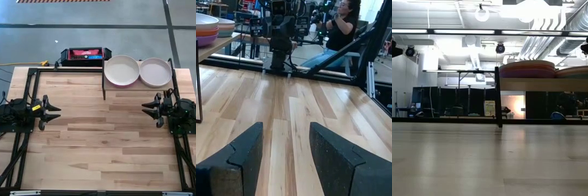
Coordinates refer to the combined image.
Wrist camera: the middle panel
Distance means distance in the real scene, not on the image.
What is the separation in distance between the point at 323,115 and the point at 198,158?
33.6 cm

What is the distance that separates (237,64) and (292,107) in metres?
0.367

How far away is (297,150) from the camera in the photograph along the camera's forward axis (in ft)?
1.164

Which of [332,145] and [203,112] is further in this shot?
[203,112]

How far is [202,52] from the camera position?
33.9 centimetres

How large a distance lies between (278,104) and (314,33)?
1691 millimetres

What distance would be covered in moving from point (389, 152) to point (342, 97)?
0.274 meters

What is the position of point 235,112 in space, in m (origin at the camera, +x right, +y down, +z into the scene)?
(-0.147, 0.038, 0.429)

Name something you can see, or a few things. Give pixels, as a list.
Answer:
- person [343,22]

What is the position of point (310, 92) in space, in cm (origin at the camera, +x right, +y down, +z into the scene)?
(5.5, -1.8, 64.1)

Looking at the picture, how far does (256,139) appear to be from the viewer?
0.256 ft

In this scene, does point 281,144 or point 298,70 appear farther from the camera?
point 298,70

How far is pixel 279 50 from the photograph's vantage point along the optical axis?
71.9 cm

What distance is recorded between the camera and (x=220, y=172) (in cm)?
3.6

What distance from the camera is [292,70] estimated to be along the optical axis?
0.777 m

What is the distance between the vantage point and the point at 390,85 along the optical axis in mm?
875

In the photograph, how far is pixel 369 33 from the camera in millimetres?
752
